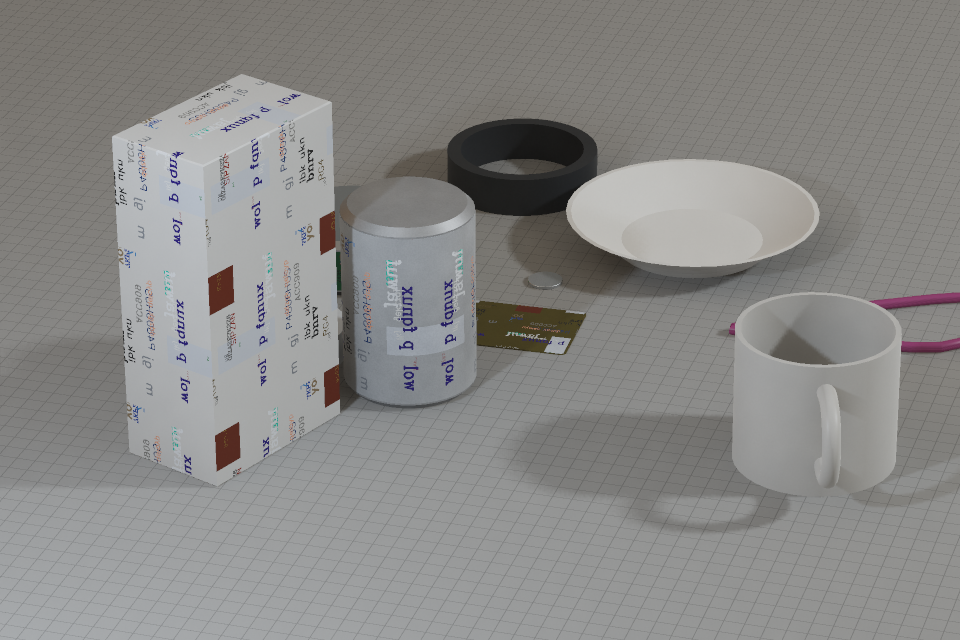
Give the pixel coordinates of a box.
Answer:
(228, 276)

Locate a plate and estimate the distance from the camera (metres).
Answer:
(692, 216), 2.317 metres

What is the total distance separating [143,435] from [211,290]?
0.11m

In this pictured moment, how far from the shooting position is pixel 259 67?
8.327 feet

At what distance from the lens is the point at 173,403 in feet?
6.65

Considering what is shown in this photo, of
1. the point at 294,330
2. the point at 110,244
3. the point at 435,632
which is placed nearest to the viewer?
the point at 435,632

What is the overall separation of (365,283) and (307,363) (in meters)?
0.06

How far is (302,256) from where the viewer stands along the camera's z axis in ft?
6.68

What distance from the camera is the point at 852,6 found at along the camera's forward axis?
2.62 meters

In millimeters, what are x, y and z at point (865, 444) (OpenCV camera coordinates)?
(202, 65, 2011)

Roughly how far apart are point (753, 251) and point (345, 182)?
0.27 m

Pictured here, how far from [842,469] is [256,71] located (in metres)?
0.67

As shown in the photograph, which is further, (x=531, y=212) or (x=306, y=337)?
(x=531, y=212)

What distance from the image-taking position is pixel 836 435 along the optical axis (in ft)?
6.44

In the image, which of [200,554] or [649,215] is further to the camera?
[649,215]

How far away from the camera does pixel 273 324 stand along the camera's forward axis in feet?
6.66

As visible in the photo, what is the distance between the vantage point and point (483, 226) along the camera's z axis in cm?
231.6

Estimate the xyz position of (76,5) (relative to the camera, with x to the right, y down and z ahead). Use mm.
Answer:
(-278, -216, 2638)

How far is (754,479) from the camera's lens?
2.03 metres
